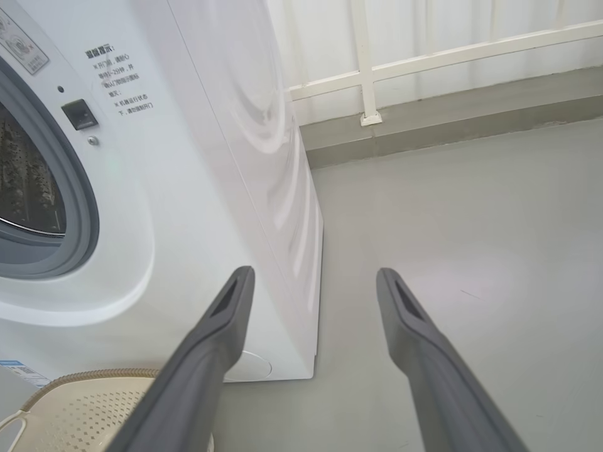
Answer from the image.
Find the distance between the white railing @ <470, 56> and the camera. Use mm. It's 913 millimeters away.
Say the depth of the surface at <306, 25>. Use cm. Somewhere near 92.3 centimeters.
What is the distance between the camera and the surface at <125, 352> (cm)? Looks like 46.5 centimeters.
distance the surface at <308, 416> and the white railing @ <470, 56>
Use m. It comes to 1.045 meters.
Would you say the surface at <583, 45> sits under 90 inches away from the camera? Yes
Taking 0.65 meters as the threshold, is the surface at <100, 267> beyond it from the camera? No
